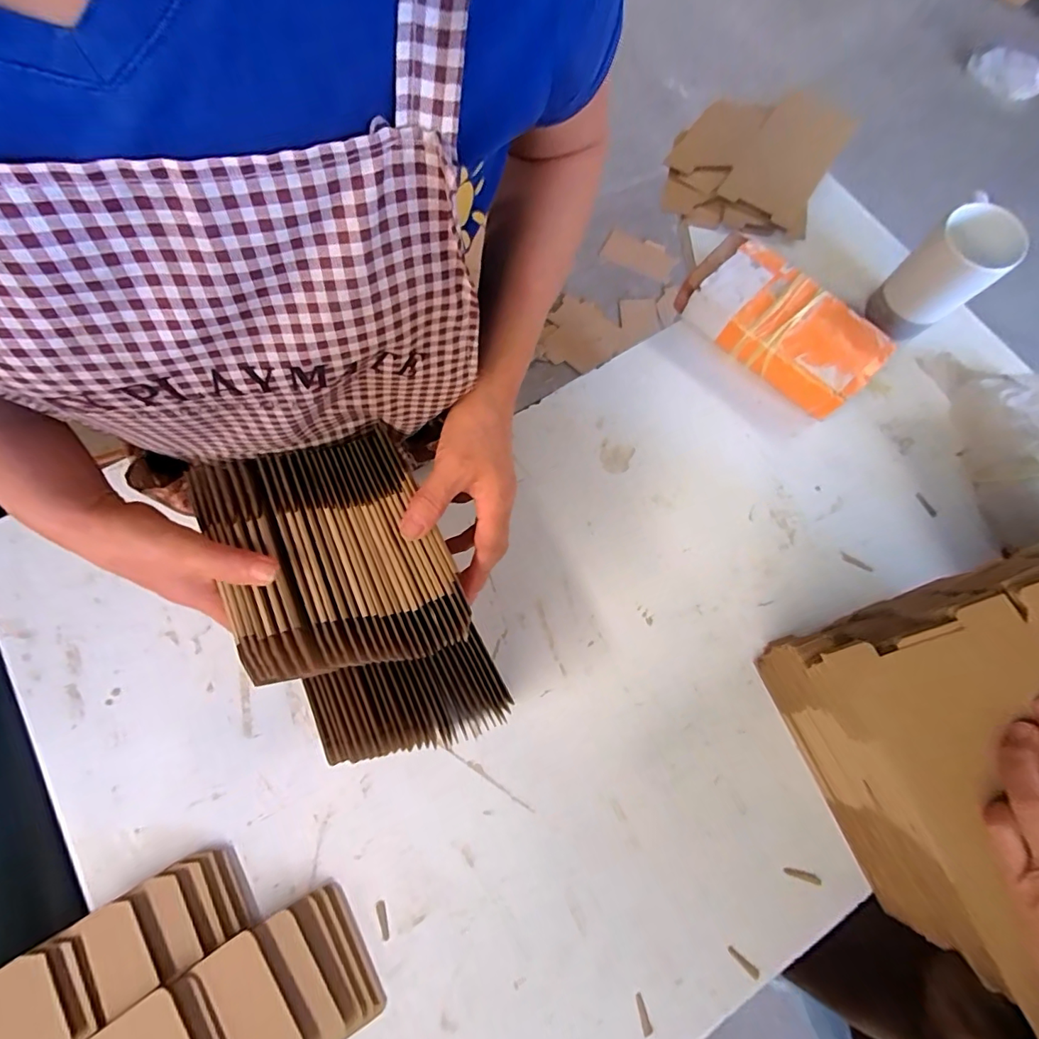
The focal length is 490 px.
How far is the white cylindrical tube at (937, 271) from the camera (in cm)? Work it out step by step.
Edge pixels: (883, 333), (1013, 213)
Real size ≈ 20.1 cm
Apparent size = √((1013 - 883)² + (333 - 213)²) = 177 px
Depth = focal length · real size / apparent size = 490 · 20.1 / 177 = 55.6 cm
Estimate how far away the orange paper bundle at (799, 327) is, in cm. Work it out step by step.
Edge pixels: (700, 263), (864, 385)
Real size ≈ 24.6 cm
Apparent size = √((864 - 700)² + (385 - 263)²) = 204 px
Depth = focal length · real size / apparent size = 490 · 24.6 / 204 = 59.1 cm
